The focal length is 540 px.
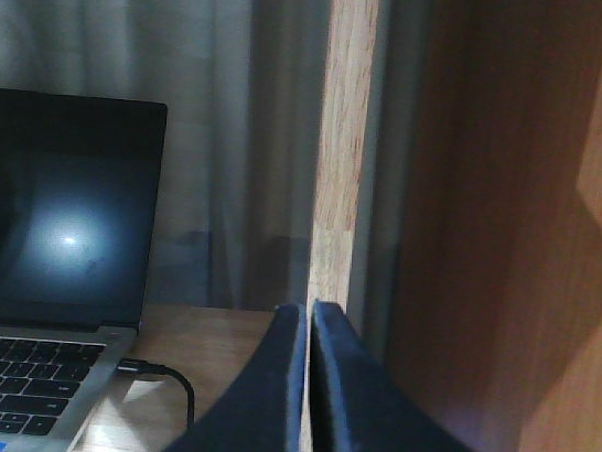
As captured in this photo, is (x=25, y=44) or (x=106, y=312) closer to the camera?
(x=106, y=312)

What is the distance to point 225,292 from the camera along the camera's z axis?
70.0 centimetres

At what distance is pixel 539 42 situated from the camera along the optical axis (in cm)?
36.9

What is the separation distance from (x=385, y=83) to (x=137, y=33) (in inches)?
11.02

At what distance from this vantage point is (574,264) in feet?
1.068

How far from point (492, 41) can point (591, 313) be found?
24.8cm

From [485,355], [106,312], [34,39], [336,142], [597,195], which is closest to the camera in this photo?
[336,142]

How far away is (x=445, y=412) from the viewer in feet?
1.524

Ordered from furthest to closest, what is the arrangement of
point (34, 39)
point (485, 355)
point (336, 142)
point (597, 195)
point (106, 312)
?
point (34, 39) → point (106, 312) → point (485, 355) → point (597, 195) → point (336, 142)

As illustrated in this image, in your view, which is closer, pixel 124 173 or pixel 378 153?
pixel 124 173

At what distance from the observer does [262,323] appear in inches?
21.46

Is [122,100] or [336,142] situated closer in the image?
[336,142]

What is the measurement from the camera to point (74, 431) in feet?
1.210

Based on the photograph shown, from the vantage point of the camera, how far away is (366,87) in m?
0.214

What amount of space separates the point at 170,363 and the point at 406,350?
32.1 centimetres

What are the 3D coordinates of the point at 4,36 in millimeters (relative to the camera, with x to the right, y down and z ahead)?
(-322, -206, 598)

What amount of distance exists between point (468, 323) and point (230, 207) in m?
0.317

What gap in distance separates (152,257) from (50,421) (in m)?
0.319

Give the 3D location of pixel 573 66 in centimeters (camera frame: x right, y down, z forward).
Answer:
(16.4, -9.6, 32.7)

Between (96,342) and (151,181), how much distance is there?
0.156 m

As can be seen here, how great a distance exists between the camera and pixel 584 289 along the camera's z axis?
0.318 metres

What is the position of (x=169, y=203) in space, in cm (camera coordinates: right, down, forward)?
(-15.7, -2.7, 65.3)

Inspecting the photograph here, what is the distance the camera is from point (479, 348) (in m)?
0.447
